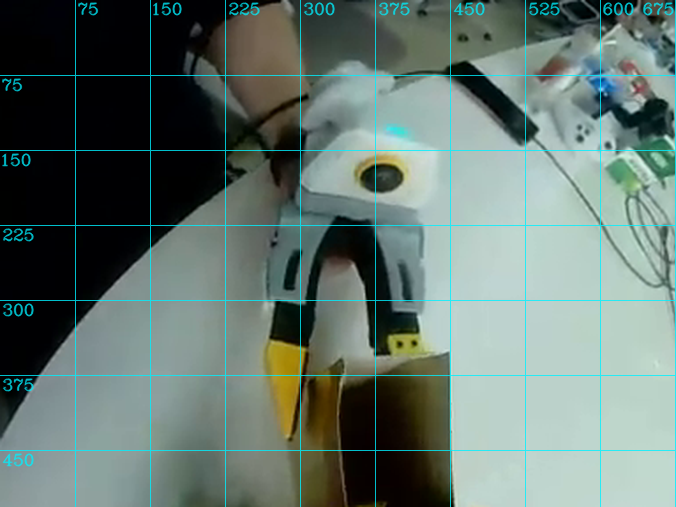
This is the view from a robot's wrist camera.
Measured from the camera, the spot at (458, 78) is 488 millimetres away.
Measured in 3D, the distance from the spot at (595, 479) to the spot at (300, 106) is 480 millimetres.
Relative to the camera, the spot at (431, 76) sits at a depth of 476 millimetres.
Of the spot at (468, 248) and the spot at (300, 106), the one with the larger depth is the spot at (468, 248).
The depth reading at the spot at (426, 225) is 354 millimetres.
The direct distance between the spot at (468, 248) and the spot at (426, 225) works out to 50 millimetres.
